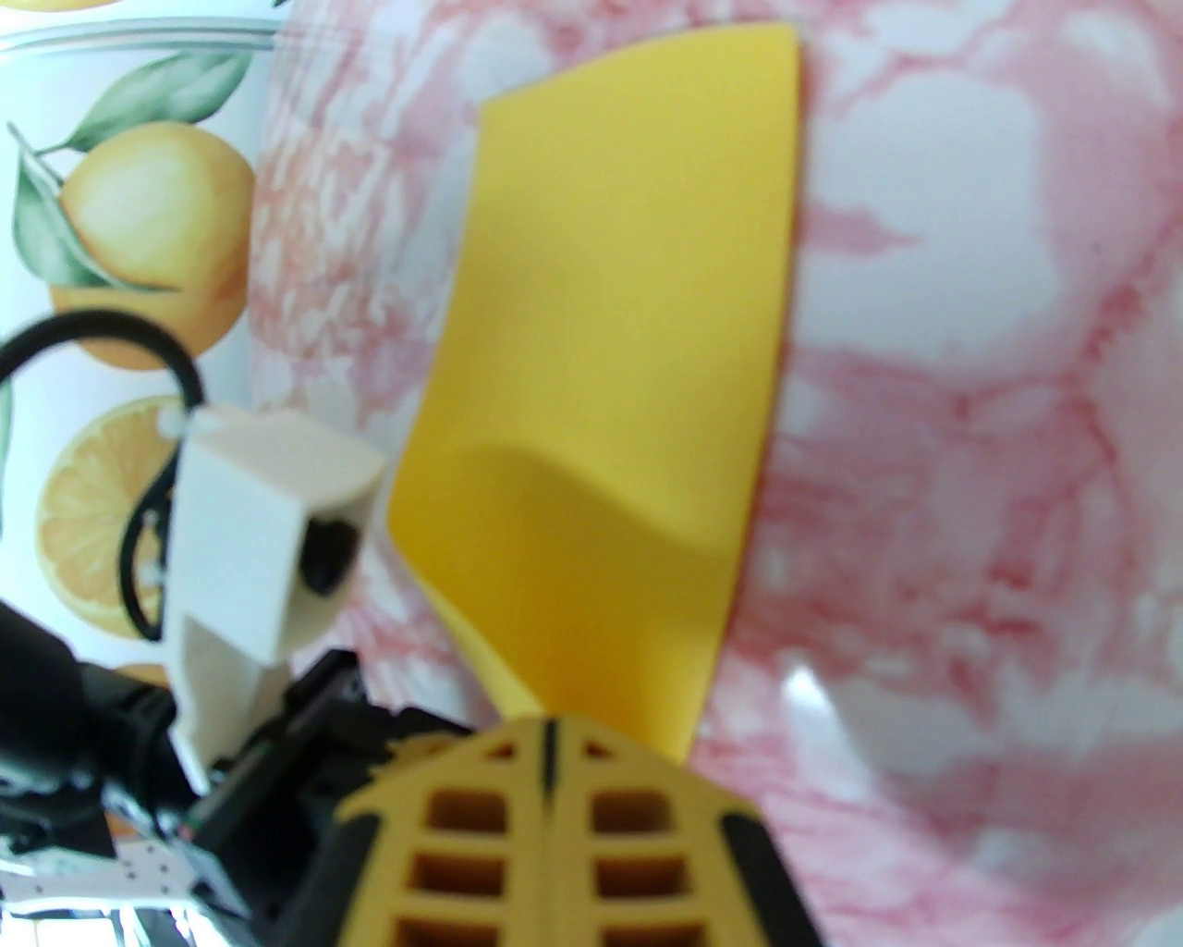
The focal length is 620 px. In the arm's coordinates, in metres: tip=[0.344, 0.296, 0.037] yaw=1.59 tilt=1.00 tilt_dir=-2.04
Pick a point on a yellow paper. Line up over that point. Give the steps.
Yellow paper: pixel (573, 498)
Spot straight below the gripper: (714, 696)
Error right in the image ≈ -0.036 m
Error up in the image ≈ 0.036 m
Image right, in the arm's axes = (cos(yaw), sin(yaw)) = (cos(1.59), sin(1.59)) = (-0.019, 1.000)
Image up, in the arm's axes = (-sin(yaw), cos(yaw)) = (-1.000, -0.019)
Move = error right × image right + error up × image up = -0.036 × (-0.019, 1.000) + 0.036 × (-1.000, -0.019) = (-0.035, -0.037) m
Target = tip + move = (0.344, 0.296) + (-0.035, -0.037) = (0.309, 0.259) m
Distance to move = √((-0.035)² + (-0.037)²) = 0.051 m
Lined up before moving (within 0.02 m)? 0.051 ≥ 0.02, so no
